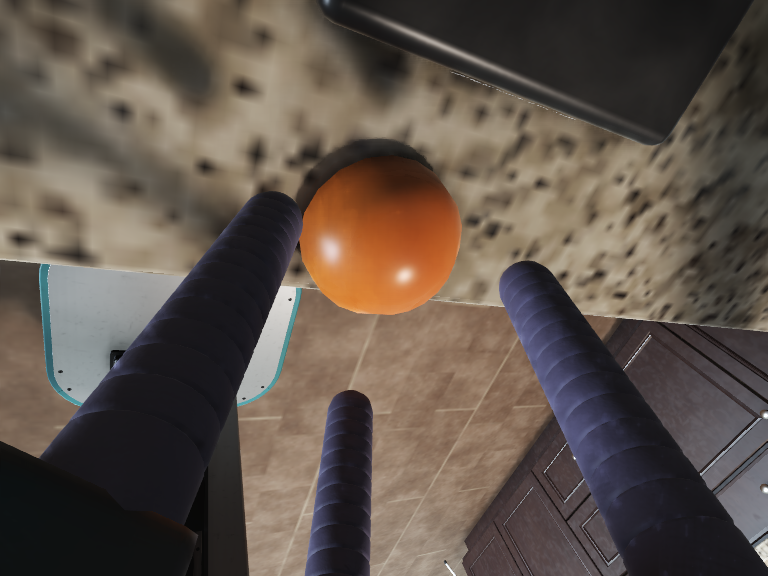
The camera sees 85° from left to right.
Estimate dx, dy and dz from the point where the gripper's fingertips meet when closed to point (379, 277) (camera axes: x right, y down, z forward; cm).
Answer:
(-0.2, -0.9, 1.8)

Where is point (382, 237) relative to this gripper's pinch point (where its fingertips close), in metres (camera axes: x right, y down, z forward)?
(-0.001, -0.023, 0.012)

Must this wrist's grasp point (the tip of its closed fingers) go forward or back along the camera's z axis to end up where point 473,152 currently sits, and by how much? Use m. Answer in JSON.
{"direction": "forward", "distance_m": 0.039}

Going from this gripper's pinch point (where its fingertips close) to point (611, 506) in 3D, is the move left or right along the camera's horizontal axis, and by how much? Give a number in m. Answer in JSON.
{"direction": "right", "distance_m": 0.036}

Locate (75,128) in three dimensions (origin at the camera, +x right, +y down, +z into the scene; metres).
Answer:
(-0.096, -0.050, 0.130)

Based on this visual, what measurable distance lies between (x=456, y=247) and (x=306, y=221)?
6.2cm

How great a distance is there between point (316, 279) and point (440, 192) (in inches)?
2.41

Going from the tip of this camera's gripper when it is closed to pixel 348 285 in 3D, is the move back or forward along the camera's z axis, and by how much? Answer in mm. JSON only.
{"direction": "forward", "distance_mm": 21}

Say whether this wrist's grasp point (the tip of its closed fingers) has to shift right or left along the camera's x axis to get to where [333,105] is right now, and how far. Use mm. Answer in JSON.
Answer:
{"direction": "left", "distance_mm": 18}

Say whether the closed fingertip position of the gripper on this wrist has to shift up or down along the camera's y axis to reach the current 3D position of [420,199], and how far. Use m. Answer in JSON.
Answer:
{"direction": "up", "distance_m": 0.038}

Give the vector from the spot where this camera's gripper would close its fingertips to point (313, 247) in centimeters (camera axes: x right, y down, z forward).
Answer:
(-2.8, -2.1, 2.2)

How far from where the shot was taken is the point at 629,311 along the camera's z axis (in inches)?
11.33

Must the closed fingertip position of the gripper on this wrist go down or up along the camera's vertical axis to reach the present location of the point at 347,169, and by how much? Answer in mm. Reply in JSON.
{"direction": "up", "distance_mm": 51}

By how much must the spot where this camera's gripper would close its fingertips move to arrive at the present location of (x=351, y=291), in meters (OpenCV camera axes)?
(-0.013, -0.004, 0.023)

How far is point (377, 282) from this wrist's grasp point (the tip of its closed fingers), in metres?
0.021

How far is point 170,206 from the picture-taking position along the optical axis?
15.2cm

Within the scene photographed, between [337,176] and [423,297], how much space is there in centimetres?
6.1

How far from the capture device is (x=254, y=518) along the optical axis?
6.156 feet

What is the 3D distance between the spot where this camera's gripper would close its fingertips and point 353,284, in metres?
0.024

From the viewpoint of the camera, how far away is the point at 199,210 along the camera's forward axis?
15.6 centimetres
